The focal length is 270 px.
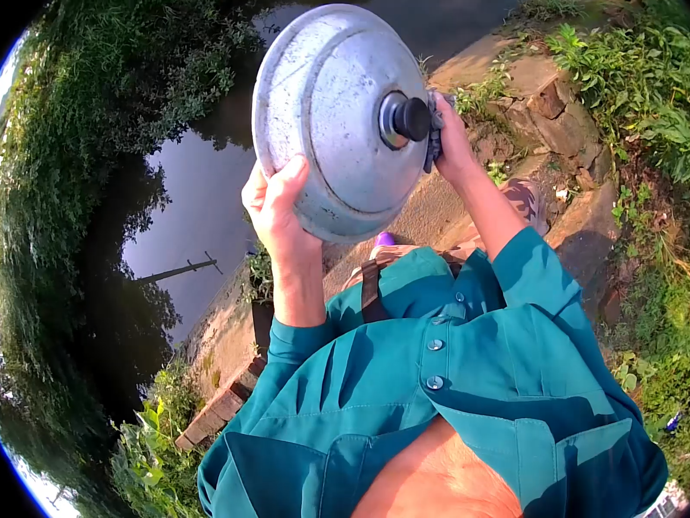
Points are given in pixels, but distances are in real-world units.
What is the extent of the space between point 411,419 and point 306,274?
166 mm

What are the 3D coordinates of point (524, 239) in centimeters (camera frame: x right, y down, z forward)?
(20.8, -2.3, 25.7)

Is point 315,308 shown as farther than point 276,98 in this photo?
Yes

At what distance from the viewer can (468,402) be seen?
0.156 m

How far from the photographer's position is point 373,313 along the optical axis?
1.103 feet

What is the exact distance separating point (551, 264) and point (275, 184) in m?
0.293

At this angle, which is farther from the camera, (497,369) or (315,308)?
(315,308)

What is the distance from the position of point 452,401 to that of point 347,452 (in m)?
0.083

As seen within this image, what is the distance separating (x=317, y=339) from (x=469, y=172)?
0.275 m

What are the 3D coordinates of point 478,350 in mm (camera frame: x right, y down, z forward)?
(109, 76, 191)

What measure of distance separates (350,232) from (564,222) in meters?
0.975

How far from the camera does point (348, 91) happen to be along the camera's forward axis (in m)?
0.180

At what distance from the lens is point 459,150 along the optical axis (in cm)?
28.9

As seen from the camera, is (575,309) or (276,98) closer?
(276,98)

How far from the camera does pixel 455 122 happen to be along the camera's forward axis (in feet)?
0.933

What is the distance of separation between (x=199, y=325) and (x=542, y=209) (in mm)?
2079

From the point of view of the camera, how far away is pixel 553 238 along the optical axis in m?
0.771

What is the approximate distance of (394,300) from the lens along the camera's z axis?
0.330 m

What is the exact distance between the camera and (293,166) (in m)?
0.183

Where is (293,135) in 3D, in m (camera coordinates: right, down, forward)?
(-0.039, -0.090, 0.178)

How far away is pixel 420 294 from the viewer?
32.2cm
